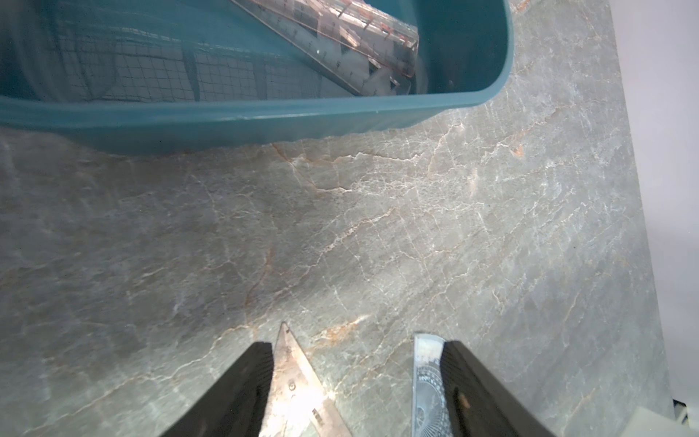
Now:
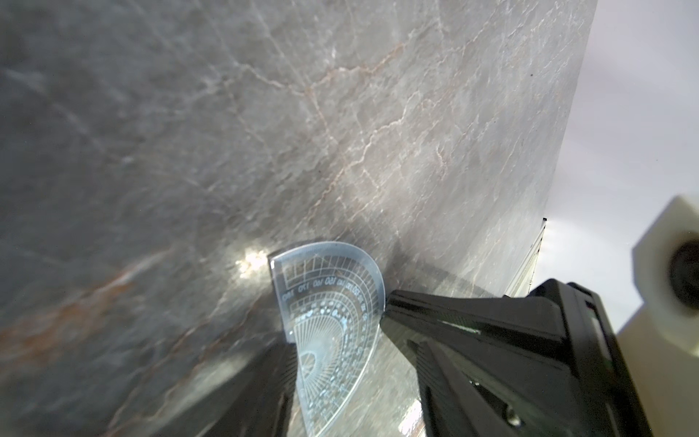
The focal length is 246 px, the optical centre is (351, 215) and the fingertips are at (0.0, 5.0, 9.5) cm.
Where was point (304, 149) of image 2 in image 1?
[419, 283]
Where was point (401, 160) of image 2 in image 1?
[468, 295]
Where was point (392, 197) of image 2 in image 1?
[463, 317]
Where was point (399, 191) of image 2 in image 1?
[468, 314]
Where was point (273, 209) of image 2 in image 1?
[404, 308]
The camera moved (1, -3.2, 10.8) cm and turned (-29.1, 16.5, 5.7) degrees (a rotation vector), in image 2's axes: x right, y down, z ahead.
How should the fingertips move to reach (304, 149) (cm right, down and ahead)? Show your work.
Same point in image 1: (419, 283)
Lens distortion: small
Without the rotation = (419, 283) rotated by (29.1, -16.5, -5.7) degrees = (345, 151)
Disparity in x = 345 − 304 = 41 px
Pixels from centre = 345 − 351 = -6 px
Depth = (focal length × move right − pixels from centre × move ahead) / disparity = (246 × 1 − (-6) × 10.8) / 41 = (246 − (-64.8)) / 41 = 310.8 / 41 = 7.6 cm
Right of the camera = (x − centre x) × depth / focal length = (304 − 351) × 7.6 / 246 = -1.5 cm
Down from the camera = (y − centre y) × depth / focal length = (149 − 215) × 7.6 / 246 = -2.0 cm
From the fingertips = (right, down, depth) − fingertips = (-1.5, -2.0, 7.6) − (0.0, 5.0, 9.5) = (-1.5, -7.0, -1.9) cm
Between the fingers? no
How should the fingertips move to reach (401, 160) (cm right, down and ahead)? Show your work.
Same point in image 1: (468, 295)
Lens distortion: small
Without the rotation = (468, 295) rotated by (29.1, -16.5, -5.7) degrees = (388, 157)
Disparity in x = 388 − 401 = -13 px
Pixels from centre = 388 − 351 = 37 px
Depth = (focal length × move right − pixels from centre × move ahead) / disparity = (246 × 1 − 37 × 10.8) / (-13) = (246 − 399.6) / (-13) = -153.6 / (-13) = 11.8 cm
Right of the camera = (x − centre x) × depth / focal length = (401 − 351) × 11.8 / 246 = 2.4 cm
Down from the camera = (y − centre y) × depth / focal length = (160 − 215) × 11.8 / 246 = -2.6 cm
From the fingertips = (right, down, depth) − fingertips = (2.4, -2.6, 11.8) − (0.0, 5.0, 9.5) = (2.4, -7.6, 2.3) cm
Between the fingers? no
